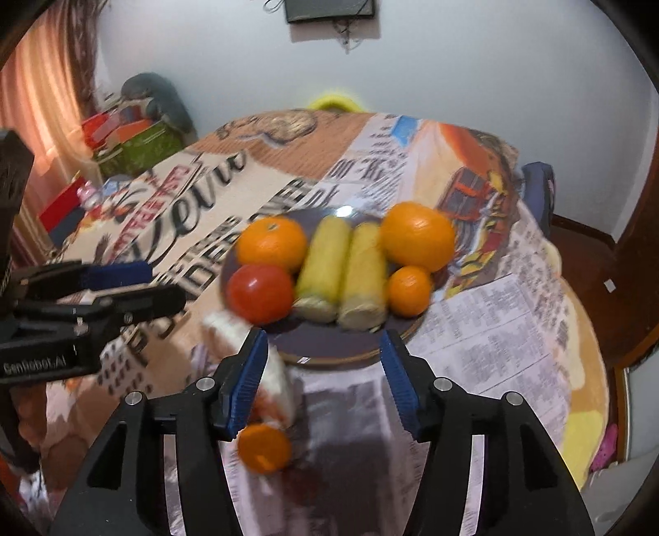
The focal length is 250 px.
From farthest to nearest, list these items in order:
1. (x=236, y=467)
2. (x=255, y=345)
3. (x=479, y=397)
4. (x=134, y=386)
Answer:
(x=134, y=386) > (x=236, y=467) > (x=255, y=345) > (x=479, y=397)

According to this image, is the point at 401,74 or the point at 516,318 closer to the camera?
the point at 516,318

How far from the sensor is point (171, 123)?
1125 mm

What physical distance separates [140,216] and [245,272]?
28.1 cm

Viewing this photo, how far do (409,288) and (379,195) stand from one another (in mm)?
184

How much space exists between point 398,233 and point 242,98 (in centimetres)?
136.4

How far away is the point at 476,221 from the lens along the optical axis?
271mm

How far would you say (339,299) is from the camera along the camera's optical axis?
18.7cm

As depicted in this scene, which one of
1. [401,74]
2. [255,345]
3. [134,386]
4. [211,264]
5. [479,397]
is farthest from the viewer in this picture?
[401,74]

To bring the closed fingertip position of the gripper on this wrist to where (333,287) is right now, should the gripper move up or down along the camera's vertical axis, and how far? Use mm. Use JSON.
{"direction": "up", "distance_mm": 25}

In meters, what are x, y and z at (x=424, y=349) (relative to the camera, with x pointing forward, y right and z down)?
(0.179, 0.079, 0.059)

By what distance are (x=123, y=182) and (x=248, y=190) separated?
20.71 inches

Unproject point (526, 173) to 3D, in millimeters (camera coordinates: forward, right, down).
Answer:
(866, 997, -485)

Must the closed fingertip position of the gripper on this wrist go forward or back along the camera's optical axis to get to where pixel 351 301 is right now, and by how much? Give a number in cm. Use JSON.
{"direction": "forward", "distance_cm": 4.6}

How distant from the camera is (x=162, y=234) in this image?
0.964ft

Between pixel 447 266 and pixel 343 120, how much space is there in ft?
1.343

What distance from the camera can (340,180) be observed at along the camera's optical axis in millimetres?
357

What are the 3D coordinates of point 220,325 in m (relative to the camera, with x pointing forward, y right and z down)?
(0.159, -0.068, 0.035)

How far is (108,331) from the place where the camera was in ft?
0.263

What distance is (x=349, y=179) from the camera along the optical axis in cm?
35.2

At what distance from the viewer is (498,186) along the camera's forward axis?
12.17 inches

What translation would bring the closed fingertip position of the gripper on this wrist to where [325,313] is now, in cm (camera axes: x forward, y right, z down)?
(5.6, 0.1, -0.7)

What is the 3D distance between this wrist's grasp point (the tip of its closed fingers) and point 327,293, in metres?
0.062

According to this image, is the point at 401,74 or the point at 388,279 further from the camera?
the point at 401,74

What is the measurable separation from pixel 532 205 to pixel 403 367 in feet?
4.195

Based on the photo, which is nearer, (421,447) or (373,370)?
(421,447)

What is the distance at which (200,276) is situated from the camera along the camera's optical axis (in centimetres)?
24.5
